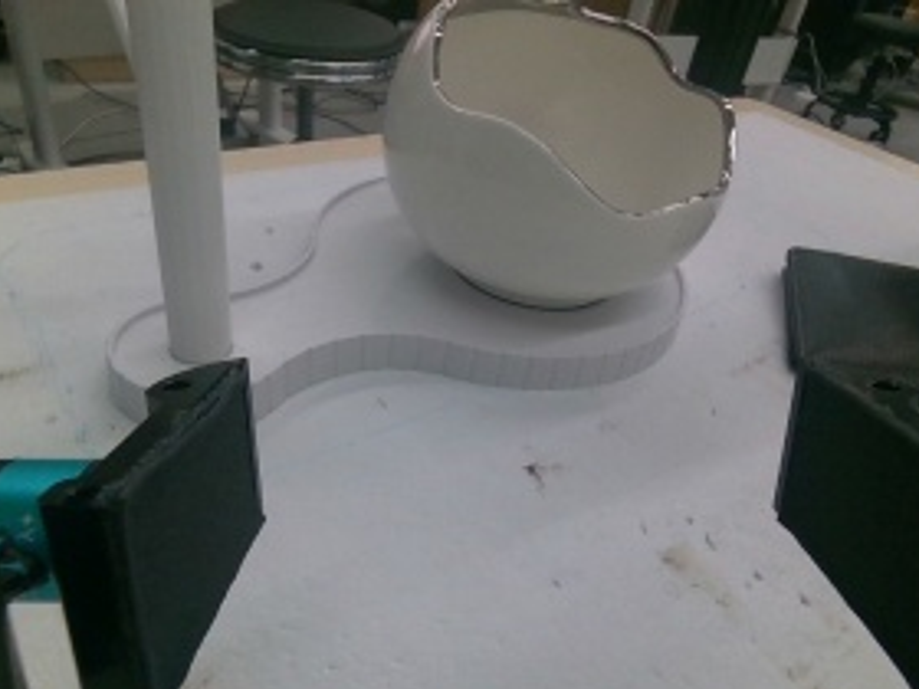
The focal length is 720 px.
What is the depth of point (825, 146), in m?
0.57
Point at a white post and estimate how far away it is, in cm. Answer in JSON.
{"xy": [198, 270], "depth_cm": 21.4}
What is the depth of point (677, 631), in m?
0.19
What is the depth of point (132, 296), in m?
0.28
